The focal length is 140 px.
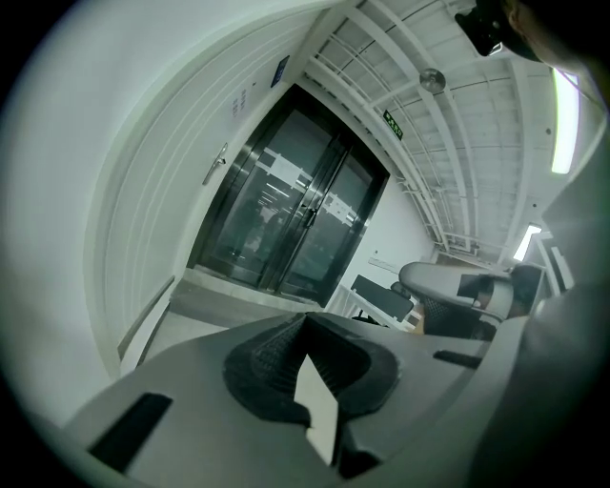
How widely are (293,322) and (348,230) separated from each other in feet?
6.754

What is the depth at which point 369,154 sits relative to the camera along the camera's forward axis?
1.825 meters

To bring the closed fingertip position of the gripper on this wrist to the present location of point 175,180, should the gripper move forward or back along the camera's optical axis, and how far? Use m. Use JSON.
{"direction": "forward", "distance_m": 0.380}

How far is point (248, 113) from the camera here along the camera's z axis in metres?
0.810

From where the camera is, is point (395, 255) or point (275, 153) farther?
point (395, 255)

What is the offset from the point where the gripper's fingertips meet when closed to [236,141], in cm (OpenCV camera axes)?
(-53.4, -84.4, 81.4)

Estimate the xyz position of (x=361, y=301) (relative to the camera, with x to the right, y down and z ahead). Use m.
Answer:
(0.714, 0.737, 1.648)

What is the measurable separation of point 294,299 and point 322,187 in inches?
59.93

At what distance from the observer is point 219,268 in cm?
146.0

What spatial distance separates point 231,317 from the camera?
1.228 m

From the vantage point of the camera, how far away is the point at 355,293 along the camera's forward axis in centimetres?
177.6

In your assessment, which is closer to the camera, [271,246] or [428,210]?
[271,246]

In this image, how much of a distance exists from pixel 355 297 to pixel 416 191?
6.571 feet

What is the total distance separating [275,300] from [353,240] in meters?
1.354

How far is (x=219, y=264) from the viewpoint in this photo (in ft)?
4.769

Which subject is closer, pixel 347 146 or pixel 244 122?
pixel 244 122

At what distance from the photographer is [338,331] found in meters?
0.076

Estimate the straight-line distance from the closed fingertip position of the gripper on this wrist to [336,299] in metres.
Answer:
2.145

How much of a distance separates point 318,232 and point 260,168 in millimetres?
1027

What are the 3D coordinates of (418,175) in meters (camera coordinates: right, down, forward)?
(1.638, -0.959, 1.627)

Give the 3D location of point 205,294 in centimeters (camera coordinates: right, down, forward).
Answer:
(-101.0, 53.5, 125.2)

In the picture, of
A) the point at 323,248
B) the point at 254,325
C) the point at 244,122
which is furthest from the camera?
the point at 323,248

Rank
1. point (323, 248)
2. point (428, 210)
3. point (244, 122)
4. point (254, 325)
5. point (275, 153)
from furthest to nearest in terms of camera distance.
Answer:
point (428, 210), point (323, 248), point (275, 153), point (244, 122), point (254, 325)

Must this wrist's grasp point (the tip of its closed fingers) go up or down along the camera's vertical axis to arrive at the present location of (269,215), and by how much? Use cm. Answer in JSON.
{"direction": "up", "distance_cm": 35.3}

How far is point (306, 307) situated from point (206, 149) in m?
1.997

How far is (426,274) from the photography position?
4.31 inches

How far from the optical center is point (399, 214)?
227.6 cm
